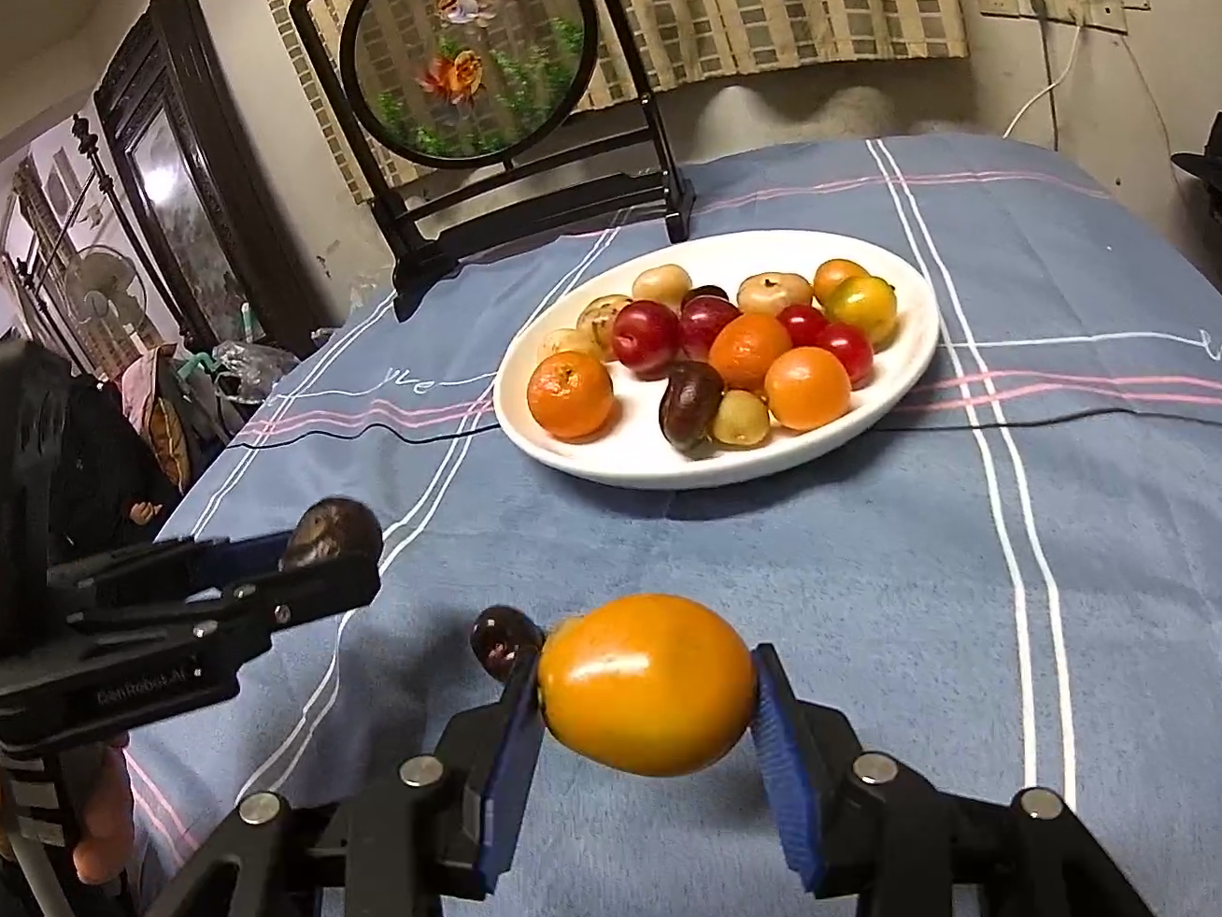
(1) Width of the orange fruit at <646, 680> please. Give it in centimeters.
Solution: 4.2 centimeters
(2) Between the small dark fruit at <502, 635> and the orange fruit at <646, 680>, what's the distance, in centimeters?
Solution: 12.6 centimeters
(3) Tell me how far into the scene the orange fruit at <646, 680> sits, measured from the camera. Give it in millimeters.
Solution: 100 millimeters
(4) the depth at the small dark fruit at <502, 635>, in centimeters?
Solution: 21.1 centimeters
